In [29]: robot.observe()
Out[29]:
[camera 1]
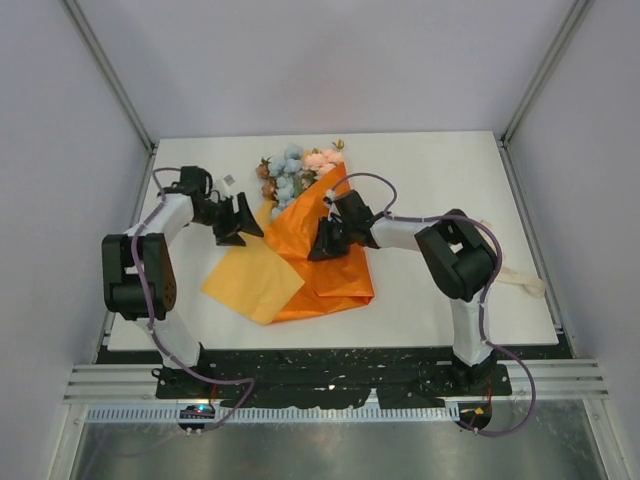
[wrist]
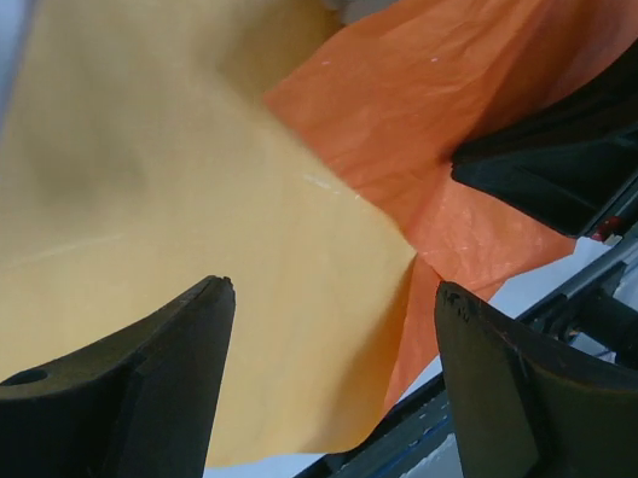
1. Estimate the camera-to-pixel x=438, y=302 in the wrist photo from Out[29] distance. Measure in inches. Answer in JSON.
{"estimate_in": 5.5}
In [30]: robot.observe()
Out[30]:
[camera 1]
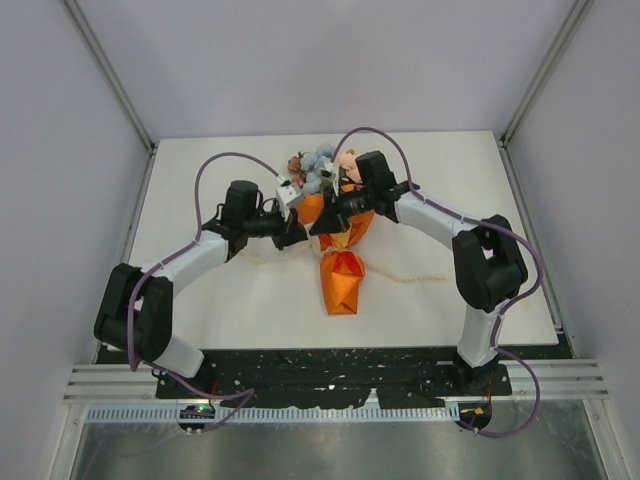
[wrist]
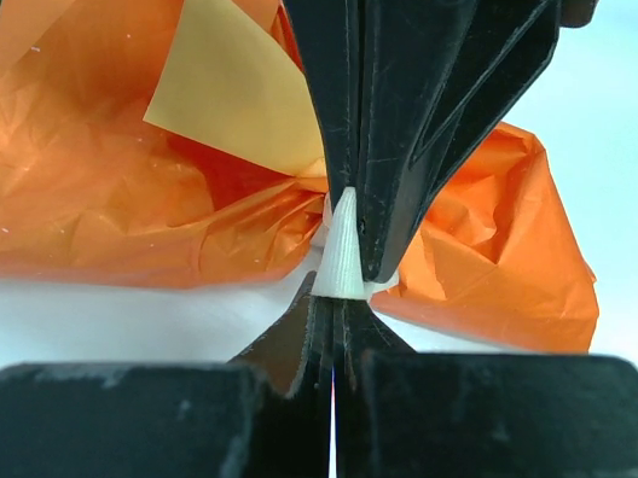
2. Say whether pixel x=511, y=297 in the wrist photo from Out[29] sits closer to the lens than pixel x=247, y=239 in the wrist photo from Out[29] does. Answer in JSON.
{"estimate": false}
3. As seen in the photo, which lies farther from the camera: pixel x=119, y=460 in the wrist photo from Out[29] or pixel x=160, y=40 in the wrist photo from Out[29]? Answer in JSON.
{"estimate": "pixel x=160, y=40 in the wrist photo from Out[29]"}
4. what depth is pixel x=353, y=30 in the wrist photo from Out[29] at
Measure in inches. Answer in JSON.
{"estimate_in": 7.0}
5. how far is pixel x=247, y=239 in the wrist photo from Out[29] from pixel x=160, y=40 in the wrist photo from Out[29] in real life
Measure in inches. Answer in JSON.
{"estimate_in": 3.8}
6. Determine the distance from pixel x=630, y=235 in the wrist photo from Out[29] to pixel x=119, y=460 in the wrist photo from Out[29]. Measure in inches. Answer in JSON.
{"estimate_in": 10.6}
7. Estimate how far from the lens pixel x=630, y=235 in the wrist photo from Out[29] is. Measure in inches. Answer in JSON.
{"estimate_in": 9.8}
